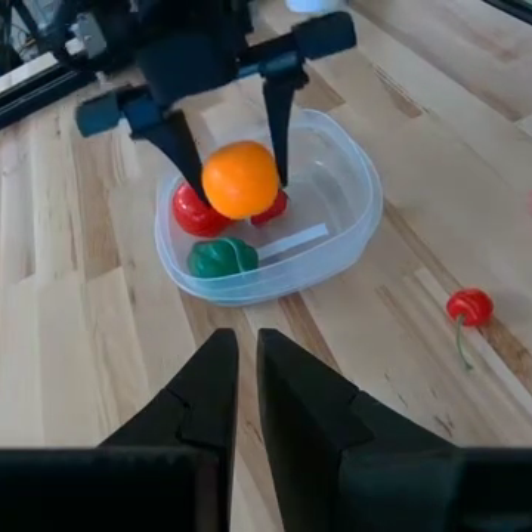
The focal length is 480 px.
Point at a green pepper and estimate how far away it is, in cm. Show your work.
Location: (222, 257)
Endpoints: (189, 262), (256, 252)
Size in pixels = sqrt((256 - 189)^2 + (262 - 252)^2) = 68 px
Physical size ≈ 5.2 cm
Distance from the camera = focal length * physical size / size in pixels = 480 * 5.2 / 68 = 36.7 cm
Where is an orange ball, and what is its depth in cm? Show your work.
Location: (241, 176)
Endpoints: (231, 143), (249, 216)
Size in pixels = sqrt((249 - 231)^2 + (216 - 143)^2) = 75 px
Physical size ≈ 5.0 cm
Distance from the camera = focal length * physical size / size in pixels = 480 * 5.0 / 75 = 32.0 cm
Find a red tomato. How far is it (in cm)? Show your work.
Location: (470, 303)
Endpoints: (469, 288), (469, 325)
Size in pixels = 325 - 288 = 37 px
Physical size ≈ 2.3 cm
Distance from the camera = focal length * physical size / size in pixels = 480 * 2.3 / 37 = 29.8 cm
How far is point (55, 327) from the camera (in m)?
0.422
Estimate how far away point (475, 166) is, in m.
0.372
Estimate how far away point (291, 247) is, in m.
0.382
